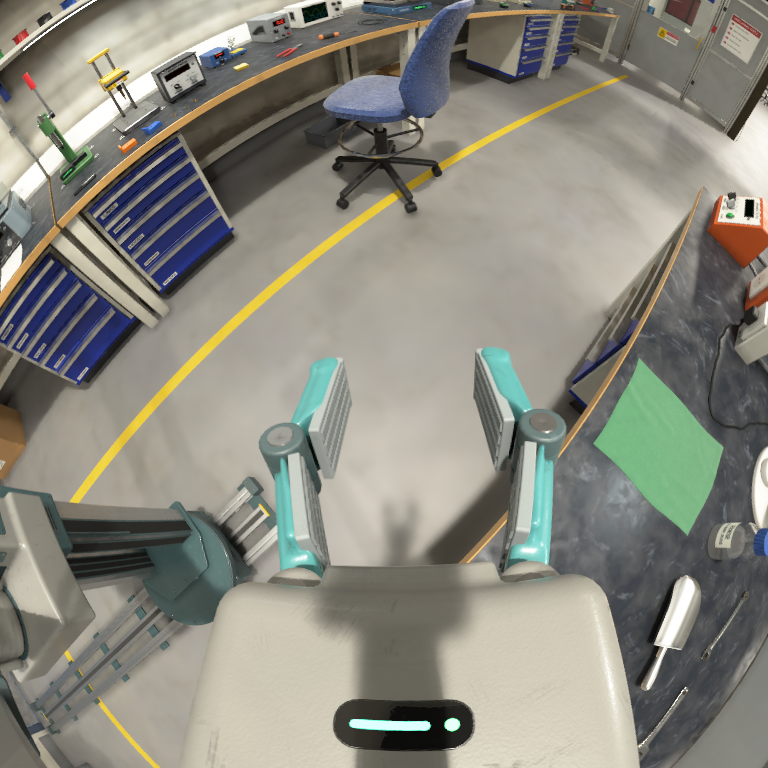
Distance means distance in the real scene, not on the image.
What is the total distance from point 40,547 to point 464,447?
133.9 cm

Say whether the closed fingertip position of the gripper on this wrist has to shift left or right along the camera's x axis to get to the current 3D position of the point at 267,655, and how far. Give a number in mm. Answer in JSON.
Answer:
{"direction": "left", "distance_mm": 29}

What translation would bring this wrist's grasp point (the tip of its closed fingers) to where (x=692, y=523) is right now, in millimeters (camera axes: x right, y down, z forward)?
(544, 246, 291)

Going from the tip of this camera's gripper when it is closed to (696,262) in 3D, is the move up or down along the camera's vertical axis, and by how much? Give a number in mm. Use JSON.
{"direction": "up", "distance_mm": 308}

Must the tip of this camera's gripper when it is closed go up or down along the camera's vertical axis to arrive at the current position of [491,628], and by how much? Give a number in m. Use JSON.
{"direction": "down", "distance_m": 0.032}

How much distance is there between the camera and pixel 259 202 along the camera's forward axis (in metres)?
1.833

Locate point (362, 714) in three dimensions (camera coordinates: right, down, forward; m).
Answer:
(-0.003, 0.045, 0.033)

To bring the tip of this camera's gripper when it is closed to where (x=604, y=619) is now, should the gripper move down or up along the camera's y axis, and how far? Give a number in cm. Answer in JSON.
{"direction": "down", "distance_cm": 3.3}

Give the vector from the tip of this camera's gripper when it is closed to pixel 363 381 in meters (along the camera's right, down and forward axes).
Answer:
(-0.094, -0.015, 1.303)

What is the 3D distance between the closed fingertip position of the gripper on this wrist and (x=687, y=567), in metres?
0.679

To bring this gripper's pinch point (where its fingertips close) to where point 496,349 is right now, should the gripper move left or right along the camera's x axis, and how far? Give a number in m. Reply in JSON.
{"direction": "right", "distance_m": 0.033}

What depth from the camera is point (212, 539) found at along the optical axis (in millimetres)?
1035

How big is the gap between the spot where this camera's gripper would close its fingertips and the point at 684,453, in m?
0.643

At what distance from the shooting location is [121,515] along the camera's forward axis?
0.743 m

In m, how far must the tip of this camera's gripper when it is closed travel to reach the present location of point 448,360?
1.340

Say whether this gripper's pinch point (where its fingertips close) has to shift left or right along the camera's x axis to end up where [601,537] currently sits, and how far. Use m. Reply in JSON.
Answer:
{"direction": "right", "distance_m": 0.331}

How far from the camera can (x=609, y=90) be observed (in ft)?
7.744

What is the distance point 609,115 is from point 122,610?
5.017 meters

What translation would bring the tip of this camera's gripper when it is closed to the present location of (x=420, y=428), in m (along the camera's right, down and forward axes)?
(0.132, 0.169, 1.229)

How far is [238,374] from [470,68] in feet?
11.360
